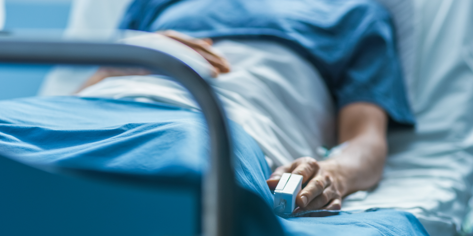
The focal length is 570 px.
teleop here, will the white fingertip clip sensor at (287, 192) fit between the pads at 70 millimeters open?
yes

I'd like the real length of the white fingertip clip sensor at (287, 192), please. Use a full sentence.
In the real world, the longest dimension of the white fingertip clip sensor at (287, 192) is about 56 millimeters.

